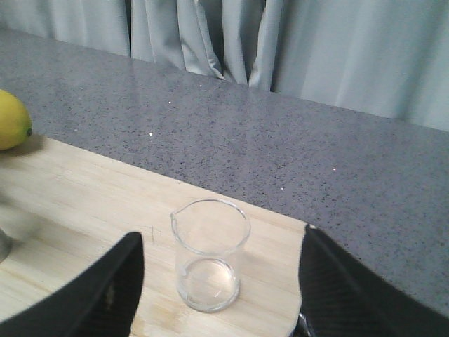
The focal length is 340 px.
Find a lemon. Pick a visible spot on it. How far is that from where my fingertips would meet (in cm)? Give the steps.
Where the fingertips would meet: pixel (229, 254), depth: about 11.7 cm
Lemon: pixel (16, 129), depth: about 32.7 cm
Forward = object depth - fingertip depth = 32.7 - 11.7 = 21.0 cm
Right of the fingertips: about -19.9 cm
Down from the fingertips: about -6.1 cm
Total distance = sqrt(forward^2 + right^2 + down^2) = sqrt(21.0^2 + (-19.9)^2 + (-6.1)^2) = 29.6 cm
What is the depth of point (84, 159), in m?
0.357
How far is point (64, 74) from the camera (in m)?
0.580
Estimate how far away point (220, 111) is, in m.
0.517
